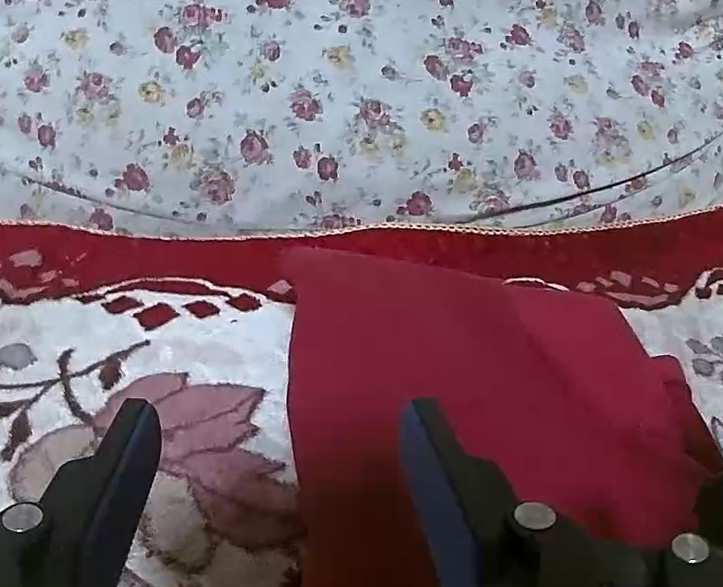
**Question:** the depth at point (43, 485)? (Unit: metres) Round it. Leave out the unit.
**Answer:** 0.22

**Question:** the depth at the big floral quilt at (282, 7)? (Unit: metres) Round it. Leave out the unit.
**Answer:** 0.46

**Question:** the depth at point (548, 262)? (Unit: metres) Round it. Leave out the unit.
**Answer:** 0.51

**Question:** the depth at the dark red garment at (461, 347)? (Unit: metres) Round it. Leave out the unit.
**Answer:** 0.26

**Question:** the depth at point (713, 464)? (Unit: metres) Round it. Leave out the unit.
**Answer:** 0.23

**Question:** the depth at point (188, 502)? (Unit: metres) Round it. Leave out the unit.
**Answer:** 0.24

